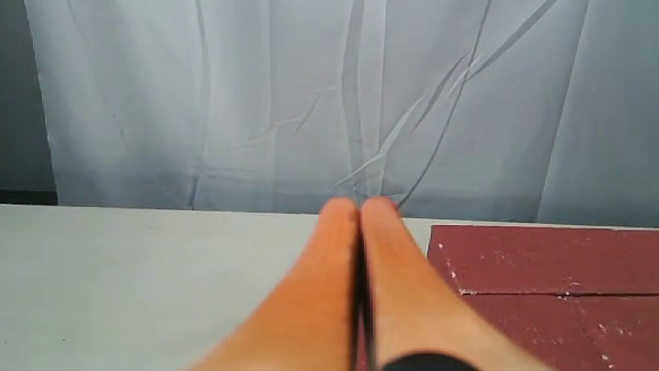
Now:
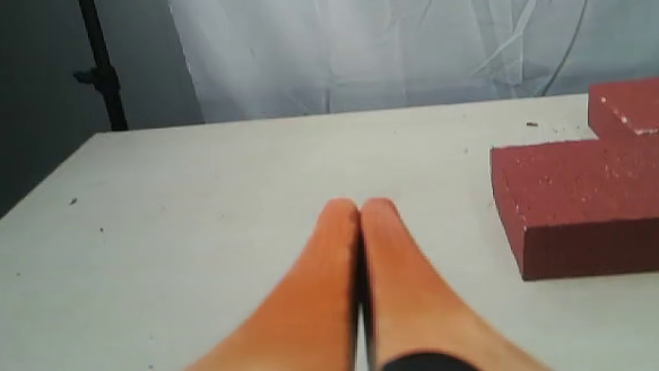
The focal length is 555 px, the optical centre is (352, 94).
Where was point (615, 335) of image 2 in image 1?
out of view
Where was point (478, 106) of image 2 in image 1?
hidden
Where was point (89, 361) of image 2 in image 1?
out of view
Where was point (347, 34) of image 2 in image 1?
[224, 130]
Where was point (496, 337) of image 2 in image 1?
on the gripper
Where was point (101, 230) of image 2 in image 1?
out of view
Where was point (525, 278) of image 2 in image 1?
out of view
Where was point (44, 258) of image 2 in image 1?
out of view
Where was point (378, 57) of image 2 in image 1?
[250, 155]
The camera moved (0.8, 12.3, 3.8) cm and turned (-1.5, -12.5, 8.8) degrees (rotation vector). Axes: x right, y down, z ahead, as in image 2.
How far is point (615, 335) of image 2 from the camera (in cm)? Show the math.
In image 1: out of view, so can't triangulate
Depth ≈ 35.4 cm
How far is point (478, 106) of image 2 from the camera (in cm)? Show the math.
In image 1: hidden, so can't triangulate
Depth ≈ 69.2 cm
